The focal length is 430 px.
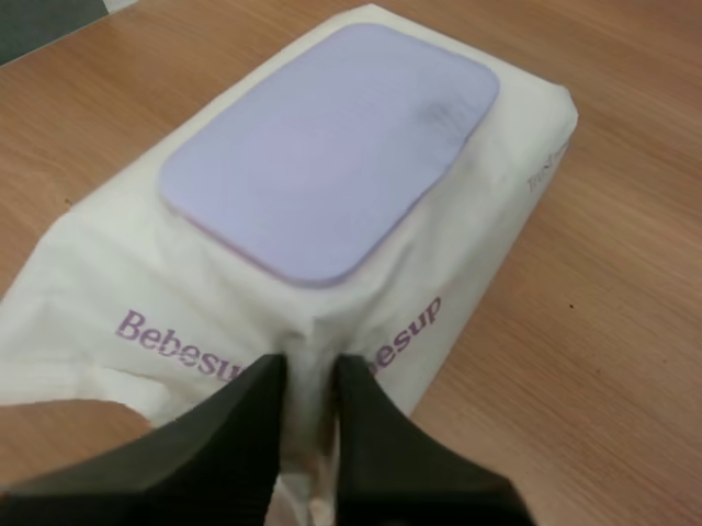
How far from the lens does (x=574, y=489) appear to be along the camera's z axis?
0.159 meters

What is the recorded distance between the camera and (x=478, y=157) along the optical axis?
14.3cm

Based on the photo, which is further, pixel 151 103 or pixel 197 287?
pixel 151 103

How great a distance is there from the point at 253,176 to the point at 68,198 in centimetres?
12.9

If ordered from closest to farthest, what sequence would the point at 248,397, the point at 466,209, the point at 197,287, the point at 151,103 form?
the point at 248,397, the point at 197,287, the point at 466,209, the point at 151,103

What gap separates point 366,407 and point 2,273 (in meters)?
0.181

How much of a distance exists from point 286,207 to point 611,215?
0.185 m

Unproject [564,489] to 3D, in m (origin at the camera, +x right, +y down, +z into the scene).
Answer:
(0.077, 0.086, 0.159)

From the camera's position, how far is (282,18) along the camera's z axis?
28.5 centimetres

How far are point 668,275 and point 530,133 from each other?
122mm

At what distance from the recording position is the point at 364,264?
4.87 inches

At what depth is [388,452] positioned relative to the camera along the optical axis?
0.221ft

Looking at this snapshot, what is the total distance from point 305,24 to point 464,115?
0.193 meters

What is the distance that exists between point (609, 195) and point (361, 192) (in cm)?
17.1

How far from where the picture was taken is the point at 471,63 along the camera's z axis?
0.155 m

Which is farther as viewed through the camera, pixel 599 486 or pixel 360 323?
pixel 599 486

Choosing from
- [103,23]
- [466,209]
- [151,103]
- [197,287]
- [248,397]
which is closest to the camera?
[248,397]

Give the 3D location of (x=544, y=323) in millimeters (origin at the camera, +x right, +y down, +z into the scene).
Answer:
(84, 28, 192)

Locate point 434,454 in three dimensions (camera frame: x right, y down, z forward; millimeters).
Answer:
(12, 31, 68)

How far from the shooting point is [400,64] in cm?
15.2

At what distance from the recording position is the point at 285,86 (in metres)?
0.149

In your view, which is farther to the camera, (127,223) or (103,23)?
(103,23)

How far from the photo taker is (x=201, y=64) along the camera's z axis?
255 mm
